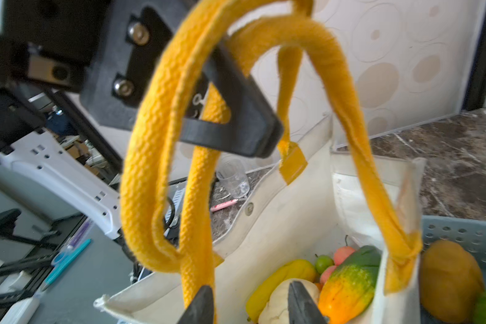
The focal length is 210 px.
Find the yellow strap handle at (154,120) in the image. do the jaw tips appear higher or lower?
The jaw tips are lower in the image.

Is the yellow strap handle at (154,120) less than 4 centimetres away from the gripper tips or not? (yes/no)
No.

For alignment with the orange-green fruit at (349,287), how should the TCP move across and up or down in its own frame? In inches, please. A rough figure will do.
Go 5 inches right and 5 inches down.

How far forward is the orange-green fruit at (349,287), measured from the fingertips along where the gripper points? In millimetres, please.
98 millimetres more.

